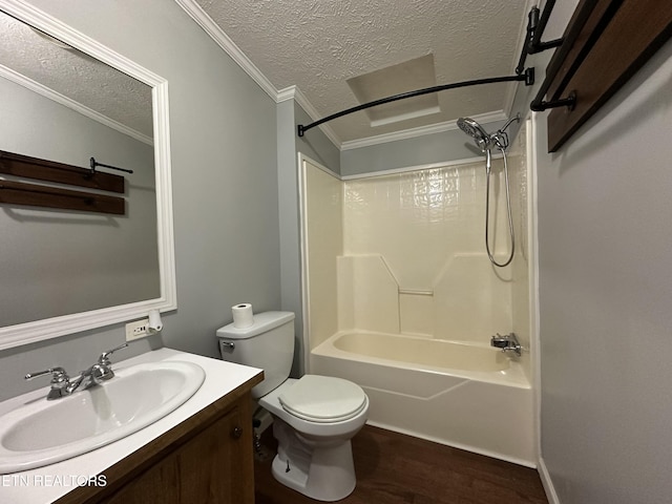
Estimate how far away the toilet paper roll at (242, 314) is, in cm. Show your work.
Edges: (242, 303), (242, 328)
Real span ≈ 13.2 cm
Apparent span = 328 − 303 = 25 px
Focal length ≈ 250 px
Distance = focal length × real span / apparent span = 250 × 13.2 / 25 = 132.0 cm
